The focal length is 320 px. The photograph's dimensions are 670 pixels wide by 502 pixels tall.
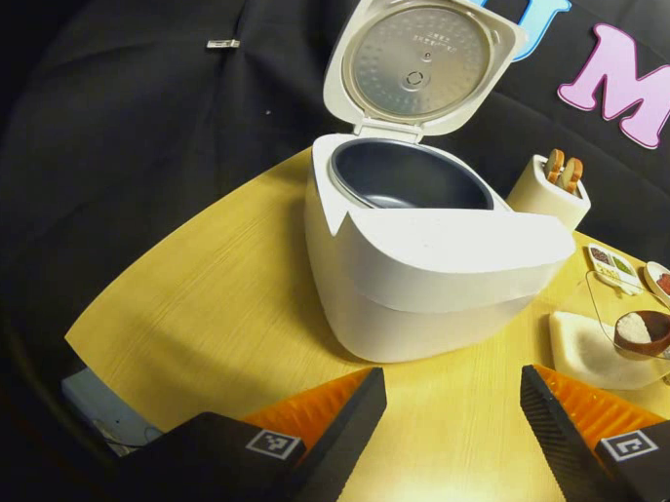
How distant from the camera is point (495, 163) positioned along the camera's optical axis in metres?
0.70

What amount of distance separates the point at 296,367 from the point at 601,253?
0.73 m

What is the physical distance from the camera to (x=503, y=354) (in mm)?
340

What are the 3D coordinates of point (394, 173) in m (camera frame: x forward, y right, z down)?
(0.430, 0.082, -0.127)

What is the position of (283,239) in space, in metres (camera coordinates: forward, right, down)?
(0.449, -0.076, -0.018)

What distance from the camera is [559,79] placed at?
498mm

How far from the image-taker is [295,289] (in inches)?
15.14

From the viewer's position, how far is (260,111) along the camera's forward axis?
812mm

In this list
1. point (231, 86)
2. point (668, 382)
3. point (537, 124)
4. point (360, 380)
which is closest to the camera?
point (360, 380)

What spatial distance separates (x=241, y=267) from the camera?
0.40m

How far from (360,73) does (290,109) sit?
52.6 cm

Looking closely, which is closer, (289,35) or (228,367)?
(228,367)

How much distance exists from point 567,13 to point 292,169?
2.570 ft

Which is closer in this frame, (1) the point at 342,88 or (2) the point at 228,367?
(2) the point at 228,367

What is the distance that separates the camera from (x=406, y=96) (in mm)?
372

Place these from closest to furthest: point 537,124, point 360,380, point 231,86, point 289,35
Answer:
point 360,380 → point 537,124 → point 289,35 → point 231,86

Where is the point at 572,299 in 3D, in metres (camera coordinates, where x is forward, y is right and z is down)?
(0.422, 0.403, 0.109)

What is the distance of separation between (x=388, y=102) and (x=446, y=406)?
1.423 feet

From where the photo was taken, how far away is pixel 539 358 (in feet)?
1.10

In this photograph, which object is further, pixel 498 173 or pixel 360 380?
pixel 498 173

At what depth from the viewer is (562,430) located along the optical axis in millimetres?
69

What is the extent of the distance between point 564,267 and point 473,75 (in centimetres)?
47.0

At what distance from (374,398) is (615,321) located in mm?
569
